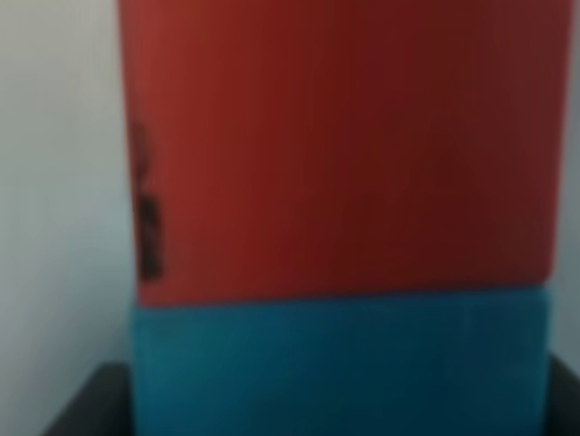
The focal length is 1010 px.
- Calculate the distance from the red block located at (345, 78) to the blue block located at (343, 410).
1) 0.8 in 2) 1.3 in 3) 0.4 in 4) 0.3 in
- 2)
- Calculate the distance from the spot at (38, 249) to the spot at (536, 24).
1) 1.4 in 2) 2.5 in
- 2)
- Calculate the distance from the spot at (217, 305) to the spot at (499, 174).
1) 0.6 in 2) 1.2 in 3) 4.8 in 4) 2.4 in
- 2)
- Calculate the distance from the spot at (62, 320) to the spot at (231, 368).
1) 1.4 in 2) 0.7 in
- 1)
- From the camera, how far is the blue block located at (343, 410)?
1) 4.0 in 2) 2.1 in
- 1)
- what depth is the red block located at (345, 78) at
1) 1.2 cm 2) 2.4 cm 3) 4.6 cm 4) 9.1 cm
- 4)
